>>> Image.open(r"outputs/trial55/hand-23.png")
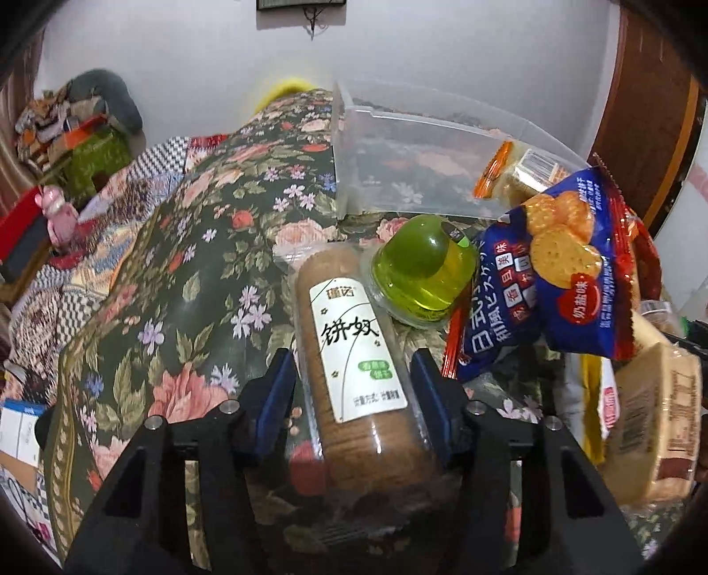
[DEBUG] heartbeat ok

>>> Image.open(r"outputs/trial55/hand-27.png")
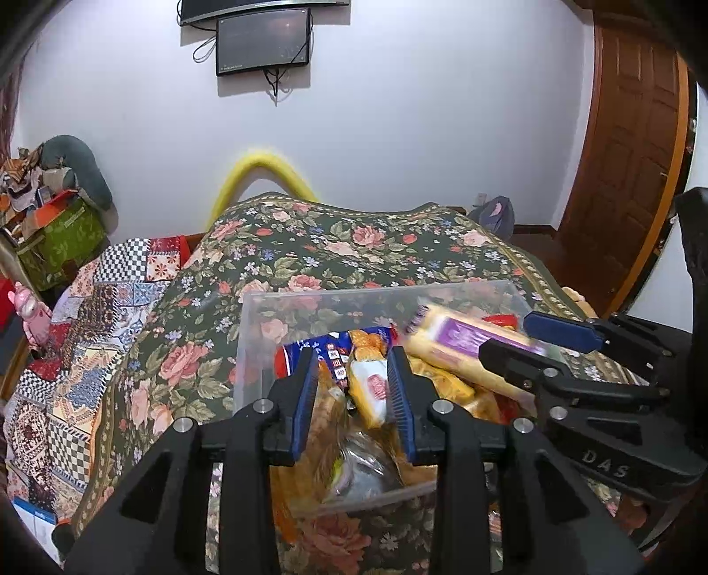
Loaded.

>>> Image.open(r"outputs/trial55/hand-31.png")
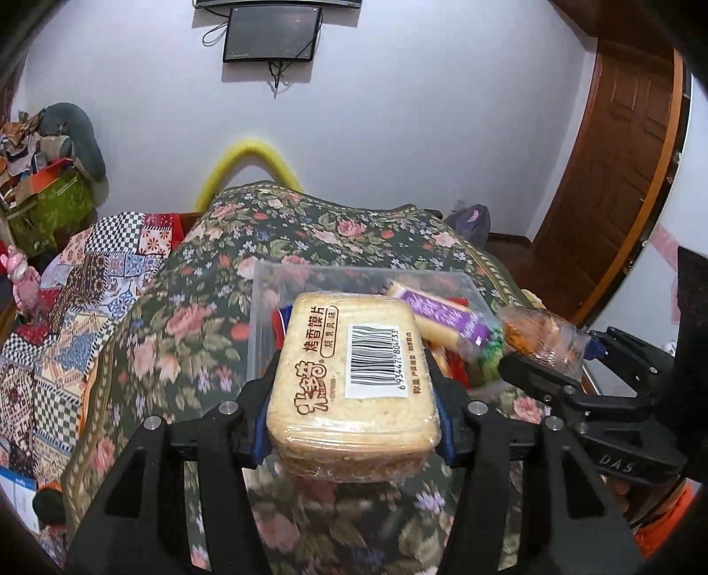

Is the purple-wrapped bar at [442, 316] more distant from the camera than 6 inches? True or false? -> True
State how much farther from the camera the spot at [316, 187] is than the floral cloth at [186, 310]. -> 41.8 inches
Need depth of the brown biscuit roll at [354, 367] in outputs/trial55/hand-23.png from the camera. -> 3.6 inches
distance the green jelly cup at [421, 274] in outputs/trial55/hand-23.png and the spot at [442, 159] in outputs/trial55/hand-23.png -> 3.2 inches
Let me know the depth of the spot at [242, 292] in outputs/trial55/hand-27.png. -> 13.0 inches
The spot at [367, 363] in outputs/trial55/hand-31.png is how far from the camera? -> 3.8 inches
